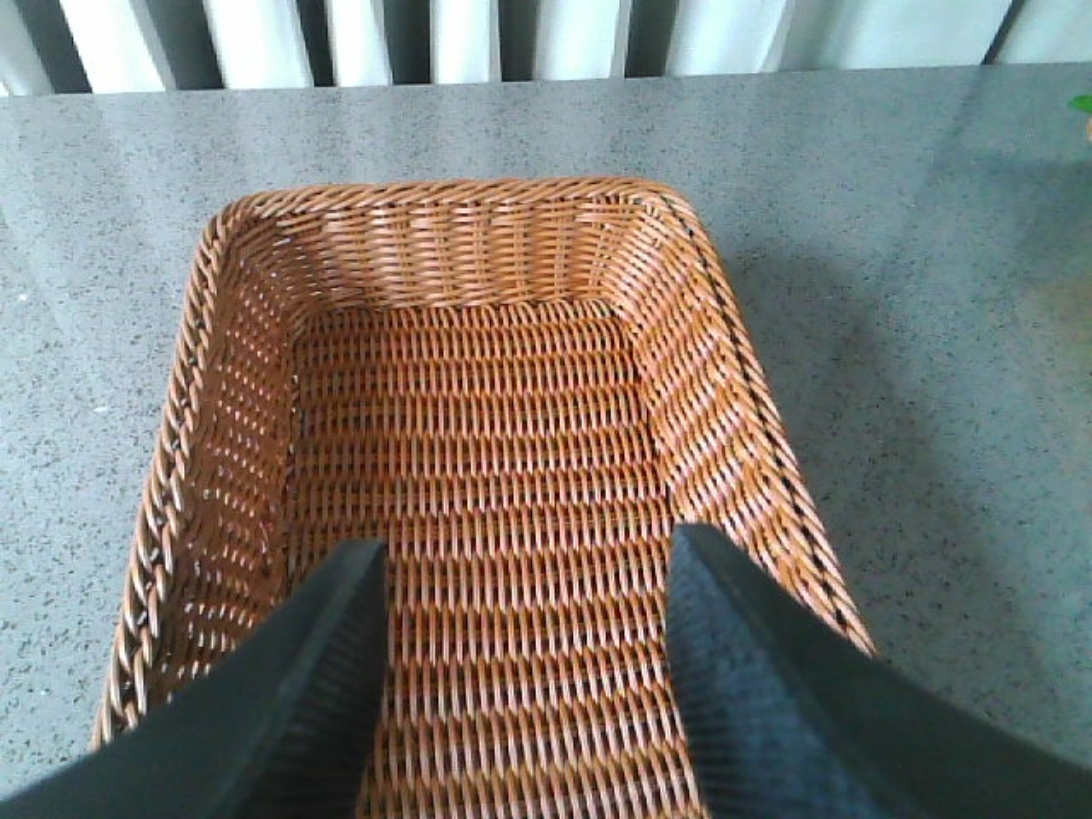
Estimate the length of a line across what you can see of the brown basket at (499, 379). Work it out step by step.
Actual size ≈ 24.7 cm
Edge pixels: (144, 498), (809, 498)
Apparent size = 809 - 144 = 665 px
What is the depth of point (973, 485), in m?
0.405
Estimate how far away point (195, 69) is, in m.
0.607
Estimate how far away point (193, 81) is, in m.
0.610
